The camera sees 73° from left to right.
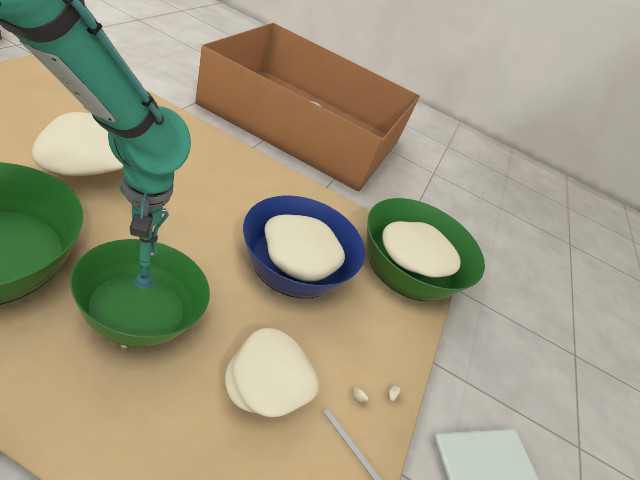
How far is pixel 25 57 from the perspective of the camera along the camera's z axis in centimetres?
145.3

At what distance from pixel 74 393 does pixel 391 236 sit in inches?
32.48

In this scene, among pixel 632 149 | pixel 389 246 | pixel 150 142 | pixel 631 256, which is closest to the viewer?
pixel 150 142

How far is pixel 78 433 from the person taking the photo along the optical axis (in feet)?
2.367

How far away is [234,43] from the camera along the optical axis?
5.310ft

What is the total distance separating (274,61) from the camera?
190.4 centimetres

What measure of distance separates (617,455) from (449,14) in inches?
73.06

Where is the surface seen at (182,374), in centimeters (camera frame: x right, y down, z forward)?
(-27.2, 26.6, 84.6)

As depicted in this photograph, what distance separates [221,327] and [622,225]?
1.907 meters

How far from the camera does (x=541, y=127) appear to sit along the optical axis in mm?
2101

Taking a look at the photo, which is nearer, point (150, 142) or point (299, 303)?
point (150, 142)

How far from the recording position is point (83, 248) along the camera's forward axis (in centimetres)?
98.4

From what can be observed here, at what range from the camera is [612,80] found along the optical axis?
1884 mm

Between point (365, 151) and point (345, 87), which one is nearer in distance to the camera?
point (365, 151)

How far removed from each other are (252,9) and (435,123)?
1209 millimetres

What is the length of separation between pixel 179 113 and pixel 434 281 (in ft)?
3.371

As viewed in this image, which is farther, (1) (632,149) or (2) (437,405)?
(1) (632,149)

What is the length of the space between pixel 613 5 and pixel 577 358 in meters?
1.470

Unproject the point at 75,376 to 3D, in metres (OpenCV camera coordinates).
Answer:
(-0.447, 0.250, 0.784)

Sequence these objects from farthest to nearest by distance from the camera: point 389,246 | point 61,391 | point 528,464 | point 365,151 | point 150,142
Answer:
point 365,151 > point 389,246 > point 528,464 > point 61,391 > point 150,142

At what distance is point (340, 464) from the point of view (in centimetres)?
81.4

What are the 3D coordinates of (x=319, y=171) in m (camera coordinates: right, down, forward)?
(-0.002, -0.243, 1.522)

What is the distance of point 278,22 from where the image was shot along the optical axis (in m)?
2.364
